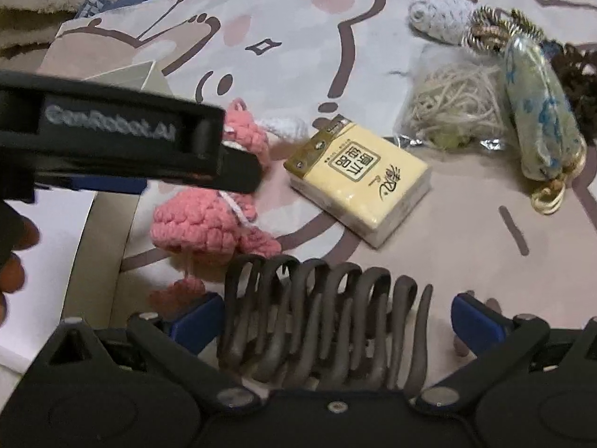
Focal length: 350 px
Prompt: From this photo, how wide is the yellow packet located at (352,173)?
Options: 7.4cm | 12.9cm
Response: 7.4cm

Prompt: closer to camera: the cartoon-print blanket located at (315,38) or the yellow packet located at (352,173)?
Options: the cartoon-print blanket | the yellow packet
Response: the yellow packet

